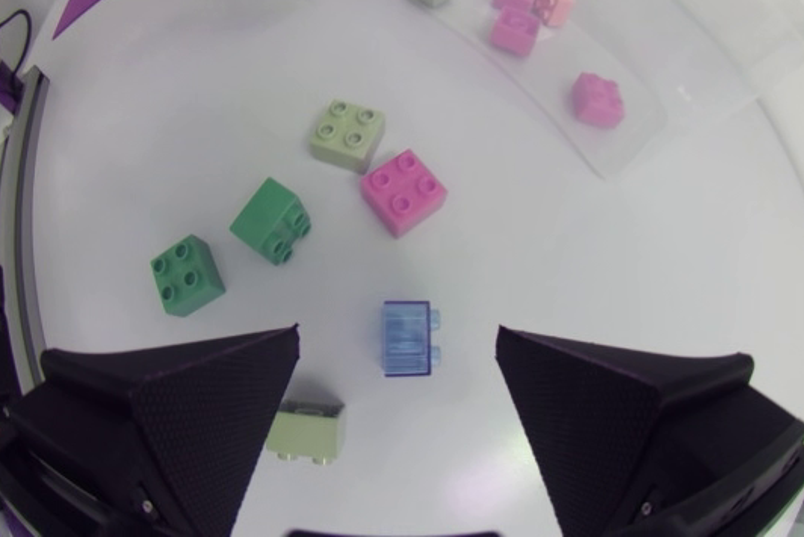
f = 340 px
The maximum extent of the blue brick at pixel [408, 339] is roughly 3.1 cm.
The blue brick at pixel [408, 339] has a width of 2.1 cm.
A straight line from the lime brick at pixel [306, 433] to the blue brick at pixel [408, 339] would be 5.9 cm long.
